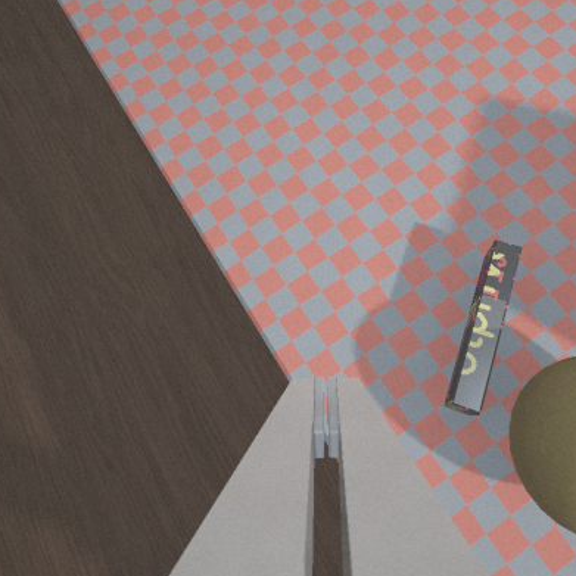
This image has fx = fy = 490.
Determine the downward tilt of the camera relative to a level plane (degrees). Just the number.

71

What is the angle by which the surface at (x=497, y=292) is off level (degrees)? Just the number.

0

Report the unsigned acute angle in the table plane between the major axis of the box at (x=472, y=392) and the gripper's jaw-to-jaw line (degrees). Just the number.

69

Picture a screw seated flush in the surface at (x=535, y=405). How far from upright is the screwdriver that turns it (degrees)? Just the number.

66

